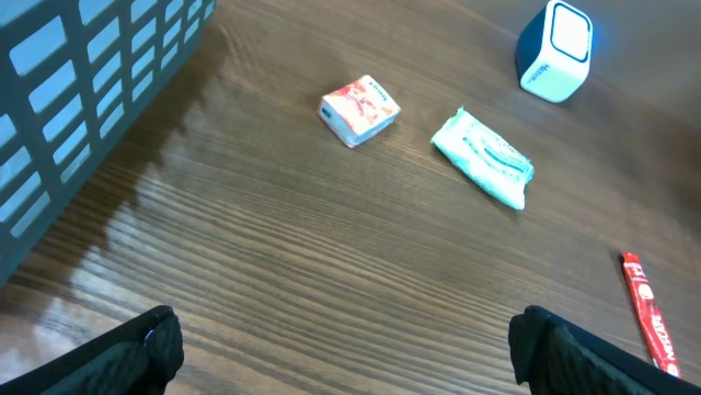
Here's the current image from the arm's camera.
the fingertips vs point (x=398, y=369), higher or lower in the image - higher
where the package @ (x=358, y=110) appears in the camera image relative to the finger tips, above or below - above
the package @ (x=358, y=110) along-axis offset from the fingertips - 283 mm
